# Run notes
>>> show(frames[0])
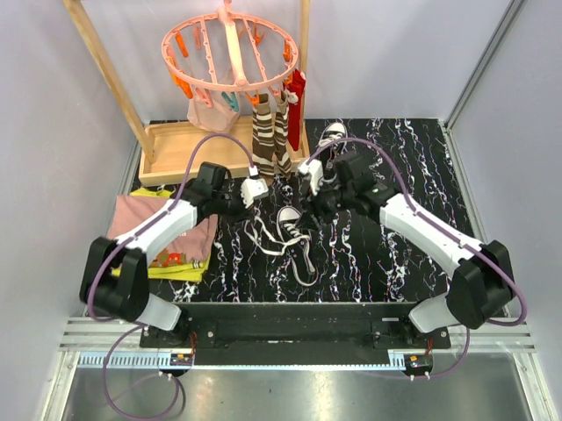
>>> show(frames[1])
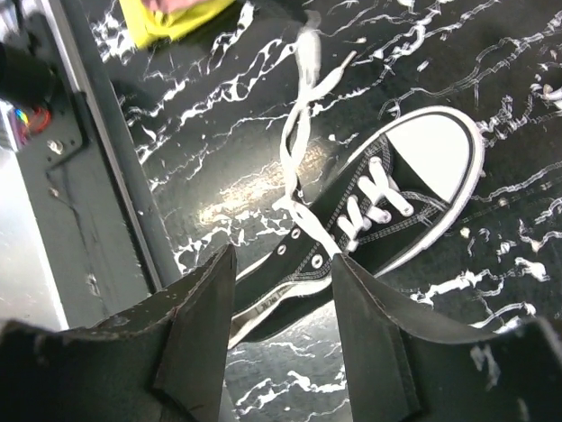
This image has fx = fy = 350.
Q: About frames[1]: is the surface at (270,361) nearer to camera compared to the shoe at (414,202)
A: no
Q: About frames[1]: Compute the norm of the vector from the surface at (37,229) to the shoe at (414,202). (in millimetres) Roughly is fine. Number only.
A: 428
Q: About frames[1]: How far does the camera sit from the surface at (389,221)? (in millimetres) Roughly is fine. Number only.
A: 265
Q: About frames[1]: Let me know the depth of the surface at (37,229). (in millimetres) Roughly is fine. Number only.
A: 425
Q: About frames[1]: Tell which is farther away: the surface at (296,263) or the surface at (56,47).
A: surface at (56,47)
